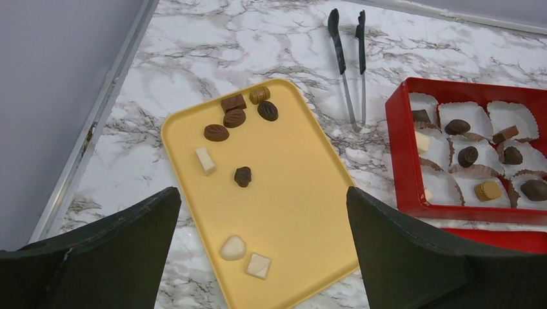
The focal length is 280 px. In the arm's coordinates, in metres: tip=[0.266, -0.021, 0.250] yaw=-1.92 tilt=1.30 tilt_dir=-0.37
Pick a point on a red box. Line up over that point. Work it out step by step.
Red box: pixel (449, 91)
Spot straight below the gripper: (253, 246)
Offset right in the picture ≈ 0.304 m
Offset up in the picture ≈ 0.232 m
Picture right, in the arm's axes = (cos(yaw), sin(yaw)) = (cos(-1.92), sin(-1.92)) = (-0.342, -0.940)
Picture up, in the arm's axes = (-sin(yaw), cos(yaw)) = (0.940, -0.342)
Move = offset right × picture right + offset up × picture up = 0.304 × (-0.342, -0.940) + 0.232 × (0.940, -0.342) = (0.114, -0.365) m
New position = tip + move = (0.266, -0.021) + (0.114, -0.365) = (0.380, -0.386) m
Length of the move = √(0.114² + (-0.365)²) = 0.382 m
Lined up before moving (within 0.02 m)? 0.382 ≥ 0.02, so no
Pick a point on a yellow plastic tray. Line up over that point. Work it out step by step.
Yellow plastic tray: pixel (286, 214)
Spot straight below the gripper: (253, 246)
Offset right in the picture ≈ 0.044 m
Offset up in the picture ≈ 0.043 m
Picture right, in the arm's axes = (cos(yaw), sin(yaw)) = (cos(-1.92), sin(-1.92)) = (-0.342, -0.940)
Picture up, in the arm's axes = (-sin(yaw), cos(yaw)) = (0.940, -0.342)
Move = offset right × picture right + offset up × picture up = 0.044 × (-0.342, -0.940) + 0.043 × (0.940, -0.342) = (0.025, -0.056) m
New position = tip + move = (0.266, -0.021) + (0.025, -0.056) = (0.291, -0.077) m
Length of the move = √(0.025² + (-0.056)²) = 0.061 m
Lined up before moving (within 0.02 m)? 0.061 ≥ 0.02, so no
